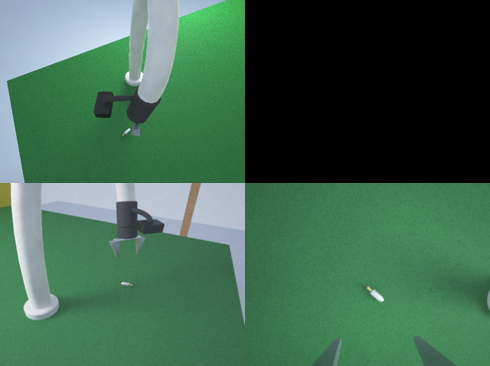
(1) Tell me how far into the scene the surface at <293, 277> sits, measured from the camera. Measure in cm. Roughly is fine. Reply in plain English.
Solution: Relative to the camera, the surface at <293, 277> sits at a depth of 21 centimetres.
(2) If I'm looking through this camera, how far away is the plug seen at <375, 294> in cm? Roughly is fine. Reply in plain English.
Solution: From the viewpoint of this photo, the plug seen at <375, 294> is 20 centimetres away.
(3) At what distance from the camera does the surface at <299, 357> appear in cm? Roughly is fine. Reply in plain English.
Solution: The camera is separated from the surface at <299, 357> by 22 centimetres.
